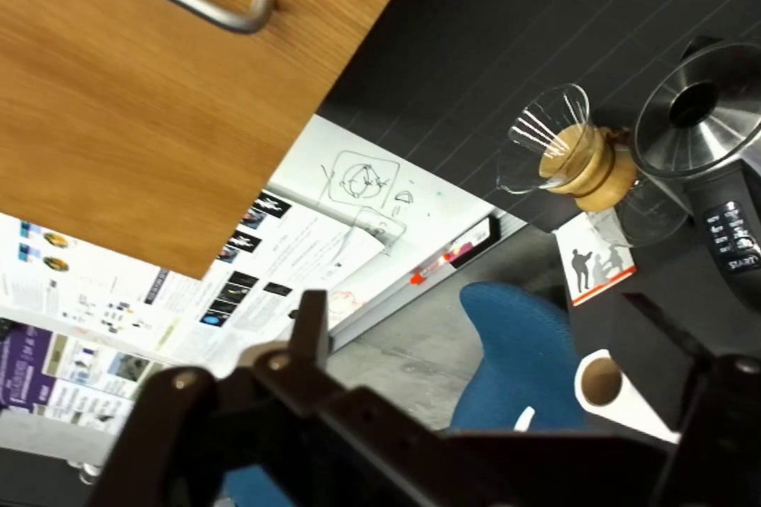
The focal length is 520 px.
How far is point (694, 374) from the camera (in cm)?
12.2
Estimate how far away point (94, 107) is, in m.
0.326
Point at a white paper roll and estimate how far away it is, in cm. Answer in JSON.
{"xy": [607, 395], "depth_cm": 43.1}
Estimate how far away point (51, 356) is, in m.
1.889
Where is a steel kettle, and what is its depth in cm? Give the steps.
Pixel: (729, 129)
Opposite edges: (728, 41), (728, 283)
Size in the image = 283 − 41 = 242 px
Actual size ≈ 18.6 cm
Distance = focal length × actual size / size in the image = 520 × 18.6 / 242 = 40.0 cm
